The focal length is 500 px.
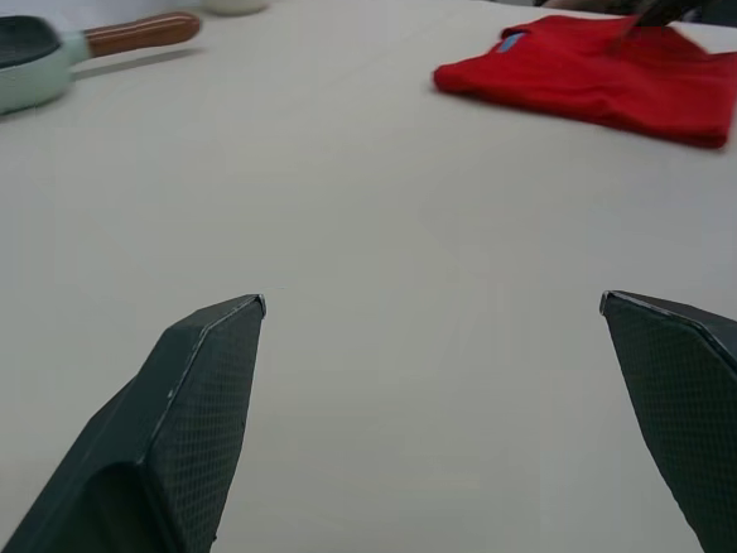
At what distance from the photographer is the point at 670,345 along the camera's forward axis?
0.255ft

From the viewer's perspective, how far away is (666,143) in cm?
37.5

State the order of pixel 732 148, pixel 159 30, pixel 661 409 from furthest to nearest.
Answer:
pixel 159 30
pixel 732 148
pixel 661 409

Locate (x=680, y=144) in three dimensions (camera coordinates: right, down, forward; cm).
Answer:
(24.0, -10.1, 37.2)

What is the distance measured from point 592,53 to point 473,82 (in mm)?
132

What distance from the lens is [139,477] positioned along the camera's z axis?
5.7cm

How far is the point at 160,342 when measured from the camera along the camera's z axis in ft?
0.244

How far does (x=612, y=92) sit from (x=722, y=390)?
410 mm

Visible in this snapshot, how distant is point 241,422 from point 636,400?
0.071m

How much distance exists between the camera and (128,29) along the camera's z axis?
51.1 centimetres

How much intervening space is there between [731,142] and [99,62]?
0.639 metres

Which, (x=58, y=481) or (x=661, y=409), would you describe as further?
(x=661, y=409)

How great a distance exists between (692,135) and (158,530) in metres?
0.428

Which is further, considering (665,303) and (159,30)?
(159,30)

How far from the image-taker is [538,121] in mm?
415

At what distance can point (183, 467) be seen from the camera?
64 millimetres

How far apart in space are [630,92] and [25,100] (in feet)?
1.734

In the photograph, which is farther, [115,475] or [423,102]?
[423,102]

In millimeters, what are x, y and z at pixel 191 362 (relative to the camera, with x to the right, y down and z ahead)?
(-24, 12, 69)

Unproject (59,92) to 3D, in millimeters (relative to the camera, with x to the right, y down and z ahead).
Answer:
(-287, -171, 461)

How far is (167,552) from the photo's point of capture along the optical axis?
62mm

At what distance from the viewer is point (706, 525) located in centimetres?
6.9

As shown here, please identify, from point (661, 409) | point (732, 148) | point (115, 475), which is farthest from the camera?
point (732, 148)
